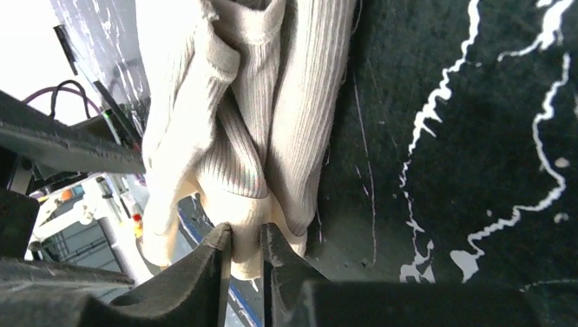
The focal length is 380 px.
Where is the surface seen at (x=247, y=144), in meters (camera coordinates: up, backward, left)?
(0.006, -0.126, 0.014)

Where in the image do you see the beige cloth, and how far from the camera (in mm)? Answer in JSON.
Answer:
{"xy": [259, 103], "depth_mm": 115}

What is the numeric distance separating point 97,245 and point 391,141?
303.5 cm

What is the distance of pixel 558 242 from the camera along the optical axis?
7.3 centimetres

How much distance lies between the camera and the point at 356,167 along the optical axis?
0.375ft

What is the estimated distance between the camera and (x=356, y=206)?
4.84 inches

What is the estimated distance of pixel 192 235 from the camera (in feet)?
1.354

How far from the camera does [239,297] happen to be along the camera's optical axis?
0.345 m

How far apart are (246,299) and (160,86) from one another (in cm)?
25.7

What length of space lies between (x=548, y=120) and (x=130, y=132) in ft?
1.497

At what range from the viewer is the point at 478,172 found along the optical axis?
0.081 m

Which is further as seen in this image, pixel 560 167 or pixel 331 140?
pixel 331 140

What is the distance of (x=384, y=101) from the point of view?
0.310 ft

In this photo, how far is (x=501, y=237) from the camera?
0.270 ft

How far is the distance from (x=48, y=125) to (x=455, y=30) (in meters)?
0.159

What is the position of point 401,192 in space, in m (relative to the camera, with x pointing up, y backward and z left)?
(-0.008, -0.103, -0.030)

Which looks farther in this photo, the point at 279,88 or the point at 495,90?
the point at 279,88

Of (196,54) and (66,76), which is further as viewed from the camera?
(66,76)
